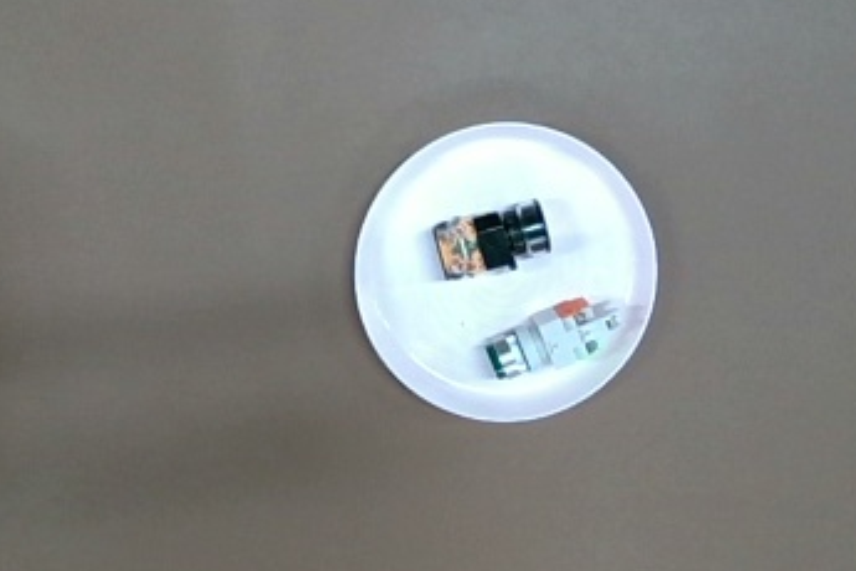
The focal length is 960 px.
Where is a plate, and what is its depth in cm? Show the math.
Position in the image: (430, 323)
Opposite edges: (356, 271), (656, 271)
Apparent size = 656 - 356 = 300 px
True size ≈ 18.5 cm
Depth = focal length * true size / apparent size = 960 * 18.5 / 300 = 59.2 cm
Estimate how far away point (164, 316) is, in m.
0.62
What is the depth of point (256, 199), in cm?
60.5
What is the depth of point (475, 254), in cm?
58.5
